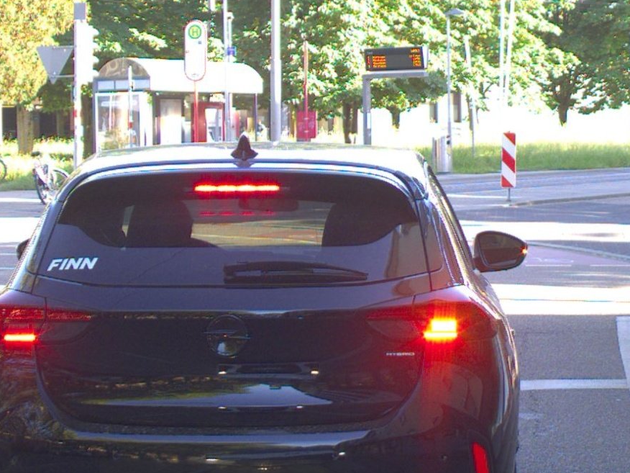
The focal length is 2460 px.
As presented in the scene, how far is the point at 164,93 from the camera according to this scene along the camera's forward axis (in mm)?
59129

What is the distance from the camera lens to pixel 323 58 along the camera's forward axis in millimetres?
76209

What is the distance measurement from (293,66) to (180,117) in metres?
13.8

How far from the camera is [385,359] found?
7056 mm

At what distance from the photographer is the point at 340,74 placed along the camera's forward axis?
7660cm

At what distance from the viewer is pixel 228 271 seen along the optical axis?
7122mm

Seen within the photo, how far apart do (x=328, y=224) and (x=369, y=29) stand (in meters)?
70.2

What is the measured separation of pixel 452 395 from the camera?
7004mm

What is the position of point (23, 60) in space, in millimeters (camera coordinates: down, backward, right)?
(-4499, -63719, -7507)

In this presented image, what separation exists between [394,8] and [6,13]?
17.4 meters

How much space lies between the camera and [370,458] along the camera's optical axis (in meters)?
6.91

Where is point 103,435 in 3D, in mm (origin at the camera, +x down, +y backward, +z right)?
(560, -7045, -601)

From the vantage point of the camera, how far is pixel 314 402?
700cm

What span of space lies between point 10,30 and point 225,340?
5667 cm

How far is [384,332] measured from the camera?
6988 mm

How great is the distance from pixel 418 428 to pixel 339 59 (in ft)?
229

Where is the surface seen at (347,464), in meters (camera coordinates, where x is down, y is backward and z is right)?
(0.64, -7.00, 0.09)

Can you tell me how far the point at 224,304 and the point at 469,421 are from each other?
2.53 ft
